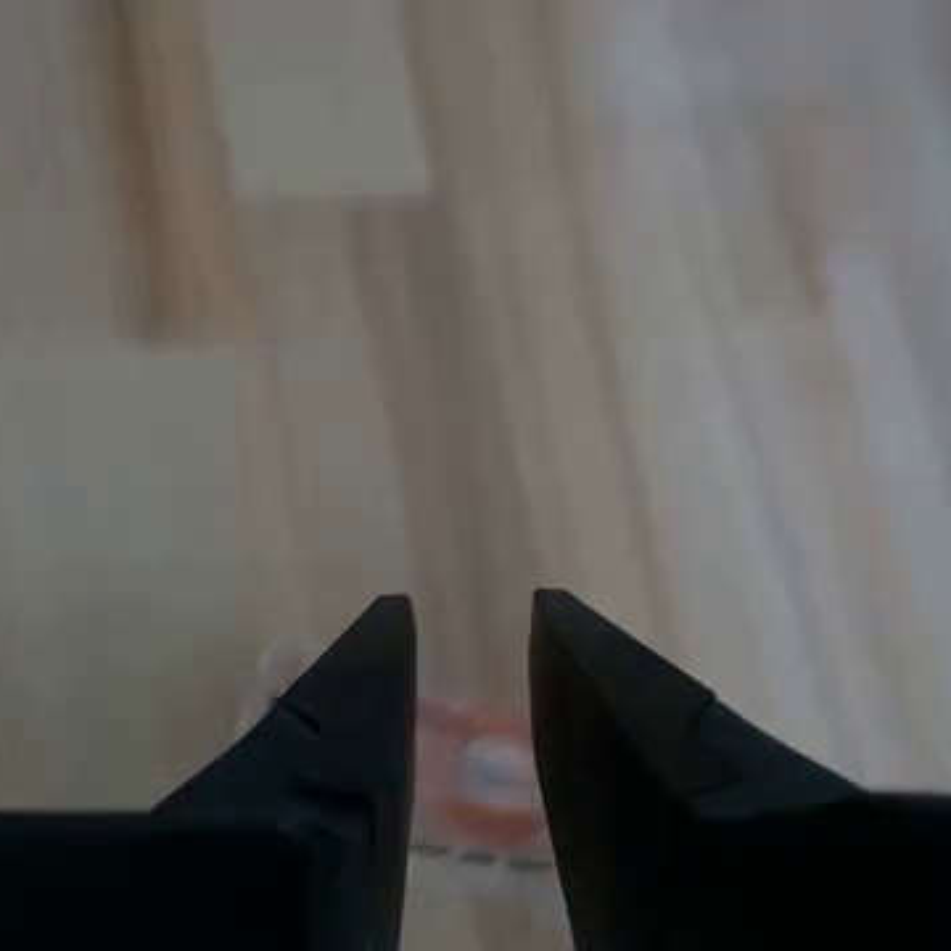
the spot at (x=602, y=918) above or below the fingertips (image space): Below.
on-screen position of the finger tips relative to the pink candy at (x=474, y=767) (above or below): Above.
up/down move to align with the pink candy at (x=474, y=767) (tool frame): 4.6 cm down.
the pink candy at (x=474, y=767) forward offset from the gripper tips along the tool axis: 3.0 cm.
